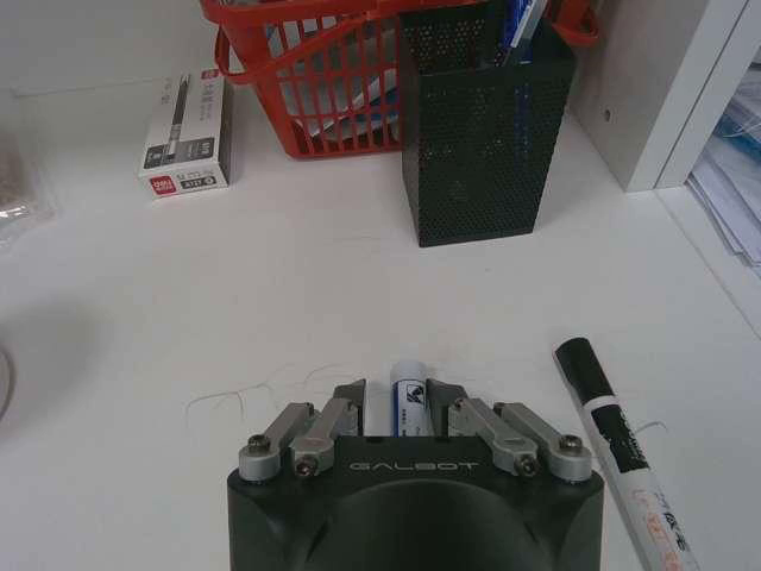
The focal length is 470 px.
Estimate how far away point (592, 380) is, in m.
0.212
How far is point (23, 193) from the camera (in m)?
0.344
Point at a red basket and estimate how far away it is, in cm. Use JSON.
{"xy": [318, 58], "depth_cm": 27.3}
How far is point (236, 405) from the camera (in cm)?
23.2
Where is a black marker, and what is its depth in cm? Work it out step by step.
Position in the image: (654, 528)
Endpoints: (605, 468), (641, 451)
Span in pixels = √((641 - 605)² + (468 - 451)²) = 40 px
Physical span ≈ 1.6 cm
Depth = focal length · physical span / span in pixels = 470 · 1.6 / 40 = 18.8 cm
